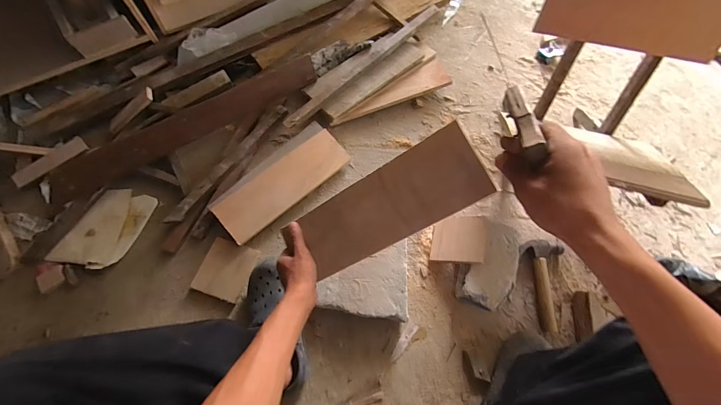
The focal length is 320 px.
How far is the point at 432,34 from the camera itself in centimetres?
104.2

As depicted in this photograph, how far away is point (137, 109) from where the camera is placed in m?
0.84

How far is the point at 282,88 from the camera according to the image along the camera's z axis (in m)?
0.87

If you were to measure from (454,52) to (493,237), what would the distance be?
24.55 inches

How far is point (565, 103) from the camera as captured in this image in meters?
0.96

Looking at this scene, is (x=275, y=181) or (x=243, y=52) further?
(x=243, y=52)

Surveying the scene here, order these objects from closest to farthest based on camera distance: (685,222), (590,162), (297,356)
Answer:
(590,162) < (297,356) < (685,222)

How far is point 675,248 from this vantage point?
2.699 ft

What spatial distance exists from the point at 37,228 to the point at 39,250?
0.08 metres

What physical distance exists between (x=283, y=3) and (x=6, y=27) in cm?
116.8

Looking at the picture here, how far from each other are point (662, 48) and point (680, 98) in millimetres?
486

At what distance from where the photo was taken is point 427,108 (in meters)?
0.95

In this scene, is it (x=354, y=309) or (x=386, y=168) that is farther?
(x=354, y=309)

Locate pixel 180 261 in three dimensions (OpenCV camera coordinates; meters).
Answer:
(-0.424, 0.139, 0.756)

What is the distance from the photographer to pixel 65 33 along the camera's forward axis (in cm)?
81.7

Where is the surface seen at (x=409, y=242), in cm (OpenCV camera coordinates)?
(12.2, 10.0, 80.8)

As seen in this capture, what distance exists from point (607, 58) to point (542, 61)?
0.22 metres

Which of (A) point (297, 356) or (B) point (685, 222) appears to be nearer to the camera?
(A) point (297, 356)

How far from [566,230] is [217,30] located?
1037 millimetres

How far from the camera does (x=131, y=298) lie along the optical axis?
28.48 inches

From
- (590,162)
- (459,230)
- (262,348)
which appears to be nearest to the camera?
(590,162)

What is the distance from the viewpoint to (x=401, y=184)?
0.47 m

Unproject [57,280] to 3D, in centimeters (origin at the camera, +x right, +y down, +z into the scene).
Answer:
(-67.5, 17.4, 71.8)
